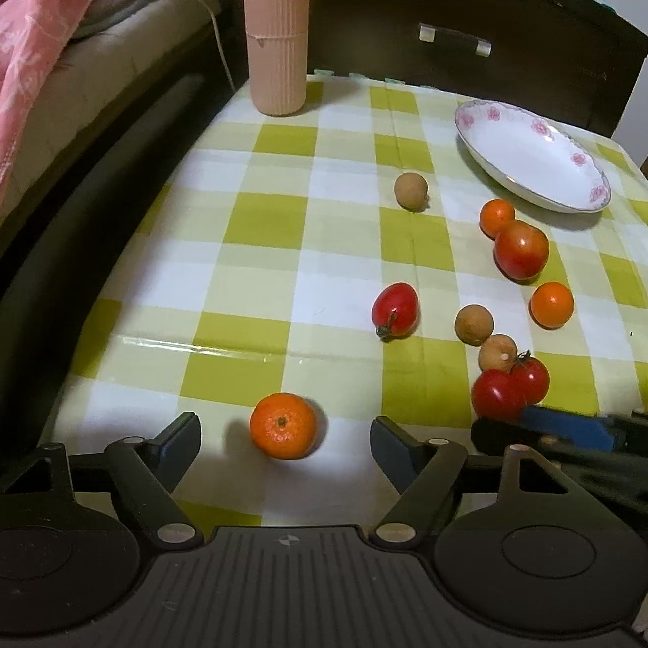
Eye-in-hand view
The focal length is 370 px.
[request] Suppose the pink ribbed cylinder at (276, 25) stays put and the red cherry tomato at (395, 309) gets nudged toward it. Seen from the camera, does the red cherry tomato at (395, 309) slide left or right?
[reply] Left.
[request] If the large tomato at (520, 243) were slid sideways to the nearer side edge of the photo, which edge would it reach, left or right?
[reply] Right.
[request] If a robot asked for the item further right, in the camera's view, chose wrongly, which did it take, the orange fruit at (282, 419) or the red cherry tomato at (395, 309)?
[reply] The orange fruit.
[request] If the orange fruit at (282, 419) should be pushed away from the large tomato at (520, 243), do the fingers go on its right or left side in the camera image?
[reply] Right.
